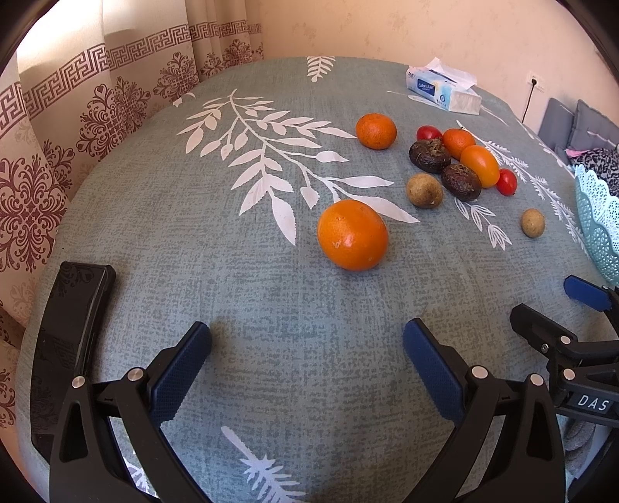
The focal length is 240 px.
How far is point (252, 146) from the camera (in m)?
0.214
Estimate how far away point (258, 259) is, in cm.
13.5
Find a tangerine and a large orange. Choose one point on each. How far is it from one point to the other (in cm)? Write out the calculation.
Tangerine: pixel (376, 130), depth ≈ 18.8 cm
Large orange: pixel (352, 235), depth ≈ 11.2 cm
Gap in the image plane ≈ 11.1 cm
Depth gap = 18.8 − 11.2 = 7.6 cm
Straight-line distance = √(gap in the image plane² + depth gap²) = √(11.1² + 7.6²) = 13.5 cm
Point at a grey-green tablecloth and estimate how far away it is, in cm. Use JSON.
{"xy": [194, 240], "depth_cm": 14.5}
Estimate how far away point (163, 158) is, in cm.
20.3
